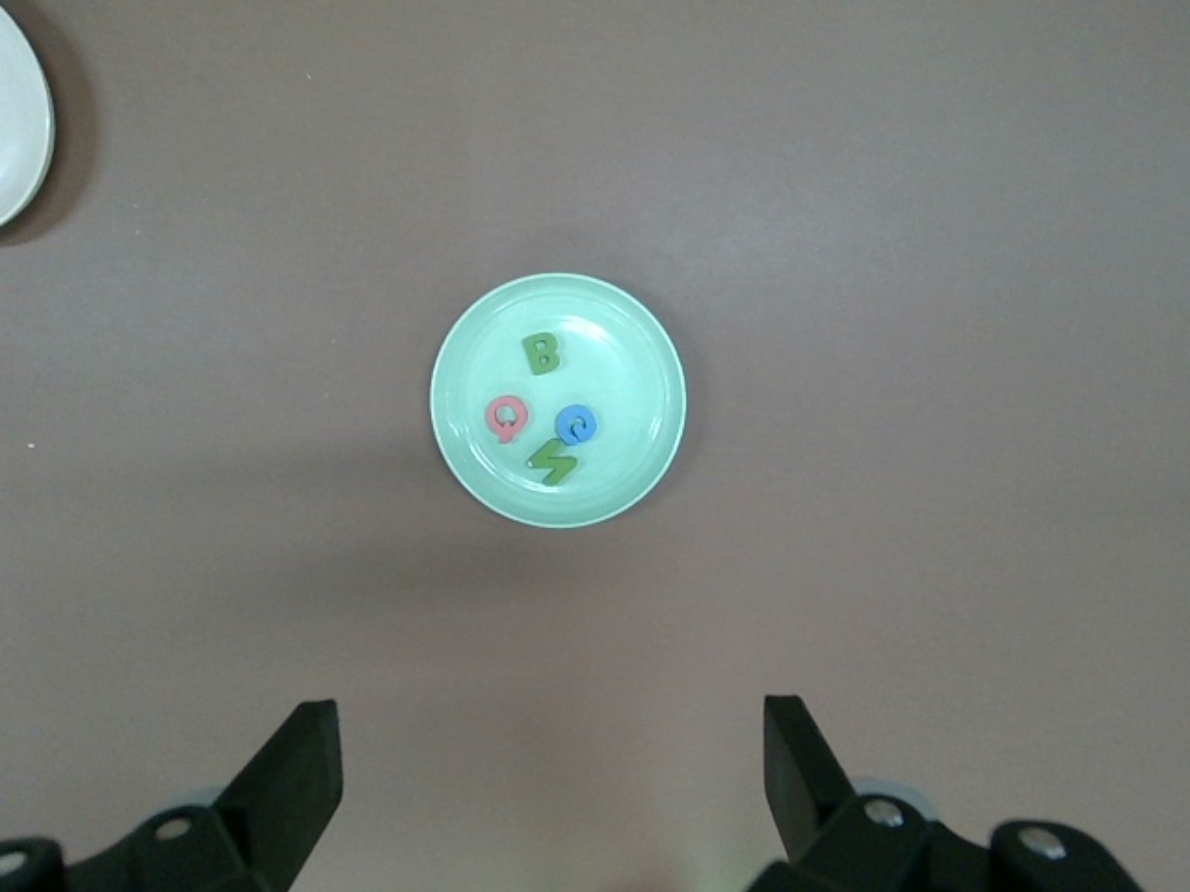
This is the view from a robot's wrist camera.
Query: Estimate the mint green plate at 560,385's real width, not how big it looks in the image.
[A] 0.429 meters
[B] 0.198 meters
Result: B
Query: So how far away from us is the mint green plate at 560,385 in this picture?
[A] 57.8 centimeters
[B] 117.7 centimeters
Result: A
